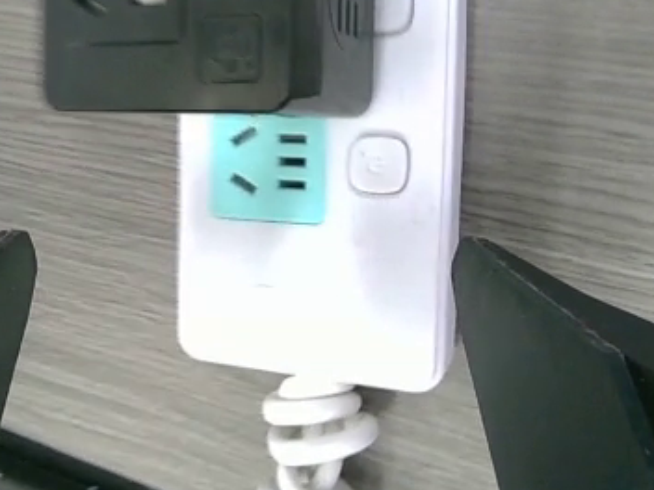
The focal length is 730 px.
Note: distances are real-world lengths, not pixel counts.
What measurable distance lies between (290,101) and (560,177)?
104 mm

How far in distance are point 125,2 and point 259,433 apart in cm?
15.8

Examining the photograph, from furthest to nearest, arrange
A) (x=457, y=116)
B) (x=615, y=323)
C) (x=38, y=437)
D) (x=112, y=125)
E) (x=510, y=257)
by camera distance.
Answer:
(x=38, y=437), (x=112, y=125), (x=457, y=116), (x=510, y=257), (x=615, y=323)

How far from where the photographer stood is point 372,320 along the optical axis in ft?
0.661

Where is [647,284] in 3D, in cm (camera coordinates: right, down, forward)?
(8.7, 1.0, 20.9)

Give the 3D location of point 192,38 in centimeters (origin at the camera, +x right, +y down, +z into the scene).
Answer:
(-2.6, -4.1, 13.8)

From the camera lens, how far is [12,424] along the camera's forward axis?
28.2 centimetres

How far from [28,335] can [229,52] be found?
181 millimetres

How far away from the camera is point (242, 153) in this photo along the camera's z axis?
20.3 cm

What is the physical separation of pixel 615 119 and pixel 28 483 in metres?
0.246

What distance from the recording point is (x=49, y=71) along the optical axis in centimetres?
14.9

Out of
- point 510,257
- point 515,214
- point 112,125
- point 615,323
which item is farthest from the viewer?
point 112,125

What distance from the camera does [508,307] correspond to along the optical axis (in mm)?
124

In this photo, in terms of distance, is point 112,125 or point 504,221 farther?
point 112,125

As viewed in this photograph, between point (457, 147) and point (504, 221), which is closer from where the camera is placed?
point (457, 147)

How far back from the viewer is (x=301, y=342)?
209 mm

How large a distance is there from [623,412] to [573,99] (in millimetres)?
136

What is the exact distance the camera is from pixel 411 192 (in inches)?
7.55

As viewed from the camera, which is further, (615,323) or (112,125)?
(112,125)

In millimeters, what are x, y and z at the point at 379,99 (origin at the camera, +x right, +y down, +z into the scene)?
(14, -38, 190)

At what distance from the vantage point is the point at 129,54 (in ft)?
0.468

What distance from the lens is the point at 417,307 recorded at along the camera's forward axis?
0.197 m

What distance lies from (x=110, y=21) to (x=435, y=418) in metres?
0.154
